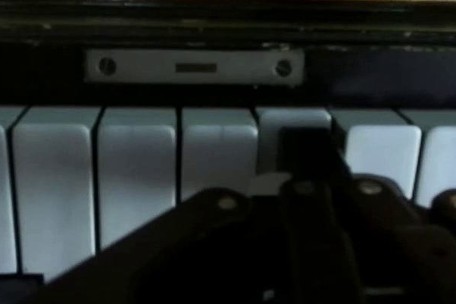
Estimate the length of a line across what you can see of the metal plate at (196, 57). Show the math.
Actual span ≈ 6.8 cm
Opposite edges: (85, 67), (304, 67)
Span in the image = 304 - 85 = 219 px
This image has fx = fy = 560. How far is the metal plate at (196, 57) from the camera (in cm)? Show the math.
Distance = focal length × actual span / span in the image = 560 × 6.8 / 219 = 17.4 cm
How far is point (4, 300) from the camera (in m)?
0.164
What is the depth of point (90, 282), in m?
0.095
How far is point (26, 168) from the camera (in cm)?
15.8
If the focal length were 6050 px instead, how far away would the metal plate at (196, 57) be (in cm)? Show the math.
Distance = focal length × actual span / span in the image = 6050 × 6.8 / 219 = 187.9 cm
